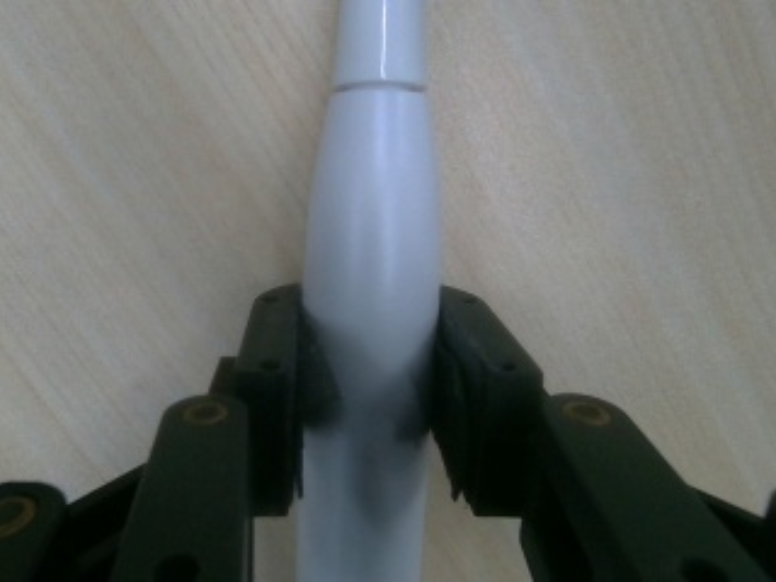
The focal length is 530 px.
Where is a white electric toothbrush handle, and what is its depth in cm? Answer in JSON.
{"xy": [372, 280], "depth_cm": 7.9}
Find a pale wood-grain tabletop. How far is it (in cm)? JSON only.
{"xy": [20, 183], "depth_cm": 10.3}
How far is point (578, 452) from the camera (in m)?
0.06
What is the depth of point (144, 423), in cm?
11.5
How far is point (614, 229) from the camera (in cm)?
10.6
